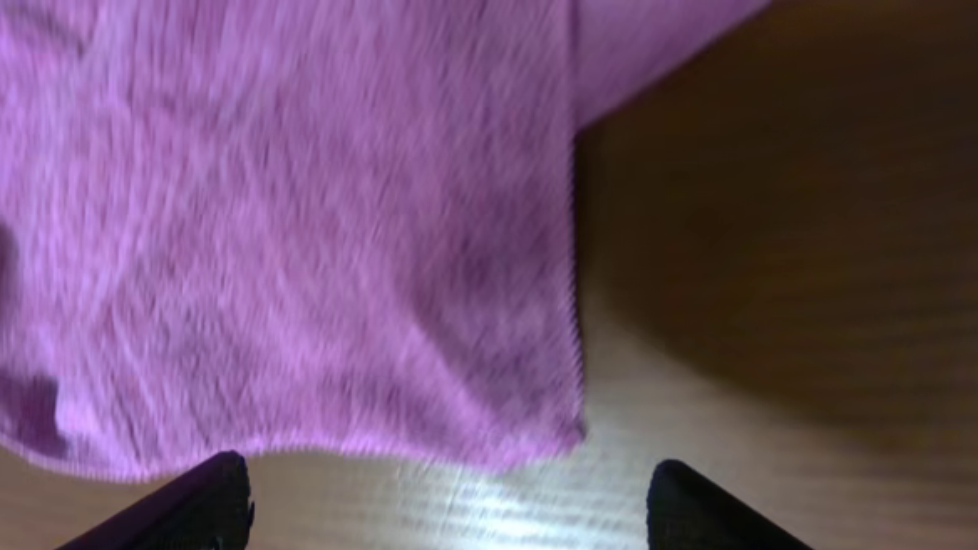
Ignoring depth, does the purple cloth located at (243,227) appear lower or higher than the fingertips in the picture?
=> higher
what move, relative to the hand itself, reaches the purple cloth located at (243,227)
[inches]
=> 2 left / 1 up / 3 forward
